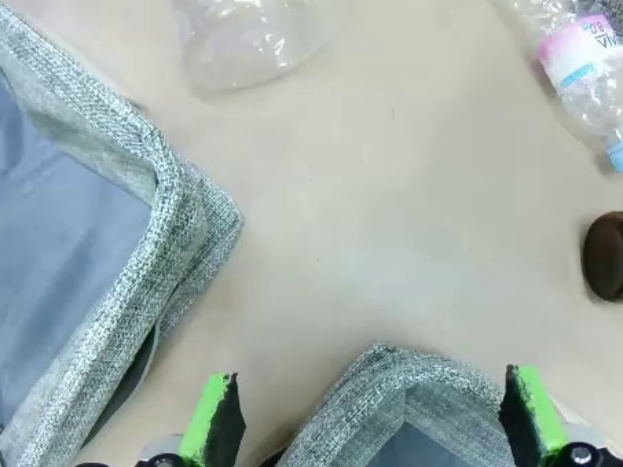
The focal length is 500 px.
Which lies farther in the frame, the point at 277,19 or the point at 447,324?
the point at 277,19

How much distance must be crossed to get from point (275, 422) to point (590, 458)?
0.192 m

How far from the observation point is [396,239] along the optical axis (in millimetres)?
273

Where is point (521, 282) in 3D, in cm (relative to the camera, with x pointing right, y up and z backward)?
(12.3, -2.9, -27.2)

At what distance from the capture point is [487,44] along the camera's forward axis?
29.9 cm

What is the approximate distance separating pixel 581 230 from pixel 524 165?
0.182 ft

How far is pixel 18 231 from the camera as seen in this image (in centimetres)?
25.8

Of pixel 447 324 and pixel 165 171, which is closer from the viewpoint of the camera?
pixel 165 171

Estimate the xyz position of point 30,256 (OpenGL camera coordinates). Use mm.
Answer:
(-164, -12, -256)

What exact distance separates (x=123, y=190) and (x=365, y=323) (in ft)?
0.504

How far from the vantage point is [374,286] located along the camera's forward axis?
0.267m

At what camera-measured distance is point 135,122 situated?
15.9 centimetres

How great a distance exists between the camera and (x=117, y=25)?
0.289 metres

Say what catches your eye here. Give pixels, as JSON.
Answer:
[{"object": "crushed clear bottle", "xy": [582, 52]}]

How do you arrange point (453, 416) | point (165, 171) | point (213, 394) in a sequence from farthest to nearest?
point (453, 416), point (165, 171), point (213, 394)

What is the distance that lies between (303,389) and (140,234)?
0.399 ft

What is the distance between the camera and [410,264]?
271 millimetres

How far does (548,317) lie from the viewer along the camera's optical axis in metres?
0.268
